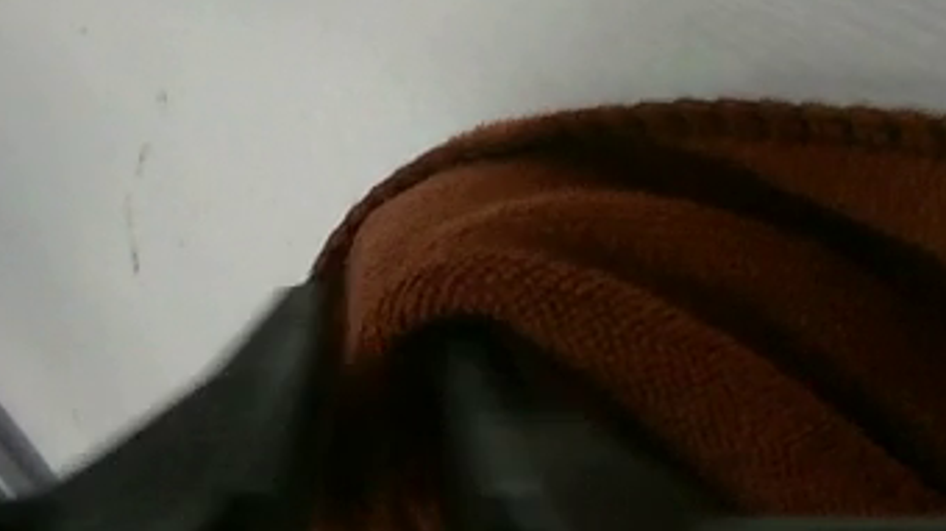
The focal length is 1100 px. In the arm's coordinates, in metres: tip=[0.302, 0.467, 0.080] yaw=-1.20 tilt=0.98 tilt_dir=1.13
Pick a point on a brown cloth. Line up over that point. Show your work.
Brown cloth: at (866, 315)
Spot straight below the gripper: (638, 226)
Gap right in the image ≈ 0.053 m
Gap up in the image ≈ 0.005 m (as if seen from straight overhead; perspective puts the point's pixel below the landing spot)
Image right, in the arm's axes = (cos(yaw), sin(yaw)) = (cos(-1.20), sin(-1.20)) = (0.362, -0.932)
Image up, in the arm's axes = (-sin(yaw), cos(yaw)) = (0.932, 0.362)
Move = gap right × image right + gap up × image up = 0.053 × (0.362, -0.932) + 0.005 × (0.932, 0.362) = (0.024, -0.048) m
Goal = tip + move = (0.302, 0.467) + (0.024, -0.048) = (0.326, 0.419) m
Distance to move = √(0.024² + (-0.048)²) = 0.054 m
Lined up already (within 0.02 m)? 0.054 ≥ 0.02, so no
